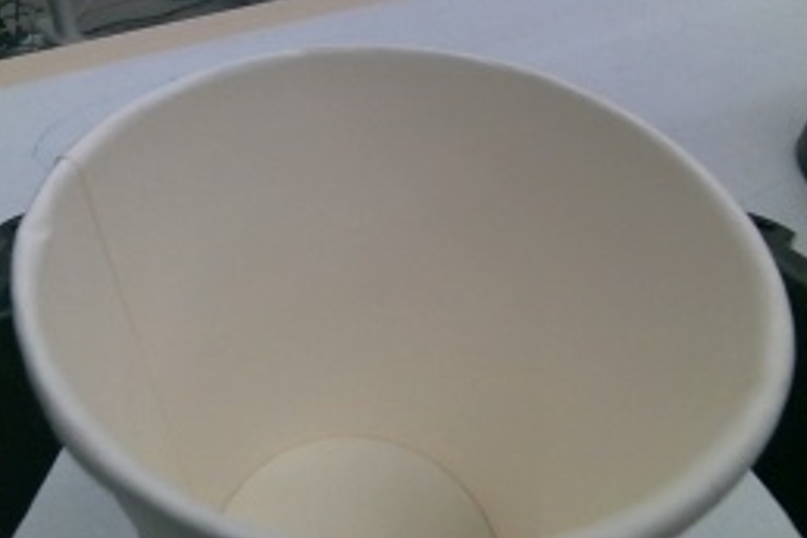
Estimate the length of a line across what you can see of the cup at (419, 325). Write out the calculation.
Actual size ≈ 7.1 cm
Edge pixels: (17, 325), (789, 325)
Size in pixels = 789 - 17 = 772 px
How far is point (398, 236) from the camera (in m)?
0.108
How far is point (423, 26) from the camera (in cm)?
33.7
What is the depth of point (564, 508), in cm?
9.2
